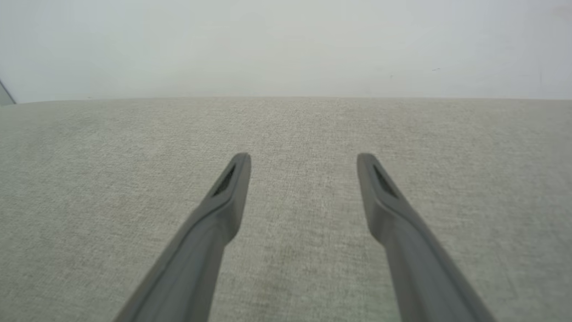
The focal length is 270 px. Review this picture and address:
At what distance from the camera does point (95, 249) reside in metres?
0.164

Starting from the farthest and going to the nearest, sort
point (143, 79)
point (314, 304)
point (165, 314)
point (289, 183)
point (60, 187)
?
point (143, 79) > point (60, 187) > point (289, 183) > point (314, 304) > point (165, 314)

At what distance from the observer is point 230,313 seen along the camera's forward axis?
12.6 cm

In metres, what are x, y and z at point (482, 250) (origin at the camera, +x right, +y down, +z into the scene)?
(0.101, 0.047, 0.133)

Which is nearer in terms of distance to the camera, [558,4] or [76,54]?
[558,4]

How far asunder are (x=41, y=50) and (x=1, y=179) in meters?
0.542

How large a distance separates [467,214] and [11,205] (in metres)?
0.321

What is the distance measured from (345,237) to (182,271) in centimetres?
10.2

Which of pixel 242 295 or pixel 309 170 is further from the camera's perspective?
pixel 309 170

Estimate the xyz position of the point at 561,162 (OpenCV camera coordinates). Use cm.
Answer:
(19.9, 0.2, 17.7)

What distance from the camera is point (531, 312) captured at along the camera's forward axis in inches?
4.29

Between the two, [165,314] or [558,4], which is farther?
[558,4]

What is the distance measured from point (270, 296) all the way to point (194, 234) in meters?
0.072

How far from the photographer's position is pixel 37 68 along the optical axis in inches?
25.03

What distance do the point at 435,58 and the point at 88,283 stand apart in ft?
1.624

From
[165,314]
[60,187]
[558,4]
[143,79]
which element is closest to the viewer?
[165,314]

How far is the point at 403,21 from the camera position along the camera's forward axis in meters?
0.393

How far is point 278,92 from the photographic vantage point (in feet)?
1.687

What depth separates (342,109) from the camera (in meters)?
0.289

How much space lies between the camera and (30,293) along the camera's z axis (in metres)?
0.147

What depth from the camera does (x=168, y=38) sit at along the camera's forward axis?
0.507m

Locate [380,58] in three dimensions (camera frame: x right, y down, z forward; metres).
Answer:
(0.160, -0.173, 0.432)

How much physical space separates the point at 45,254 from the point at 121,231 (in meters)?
0.046
